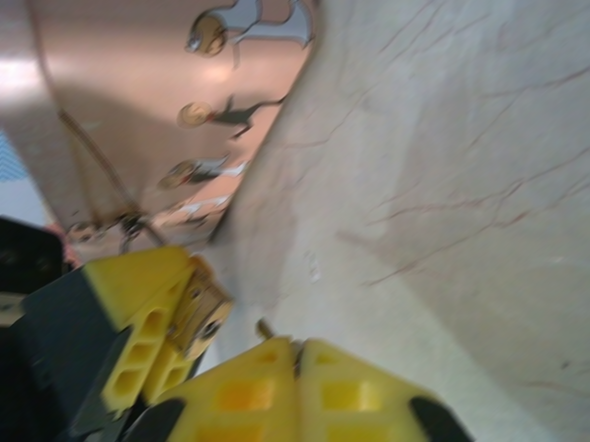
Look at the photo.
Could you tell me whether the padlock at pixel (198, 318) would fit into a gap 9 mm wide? no
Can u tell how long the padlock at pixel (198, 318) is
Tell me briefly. around 34 mm
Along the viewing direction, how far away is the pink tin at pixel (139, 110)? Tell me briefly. 108 mm, roughly.
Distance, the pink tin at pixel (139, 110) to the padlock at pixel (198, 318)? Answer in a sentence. That's roughly 79 mm.
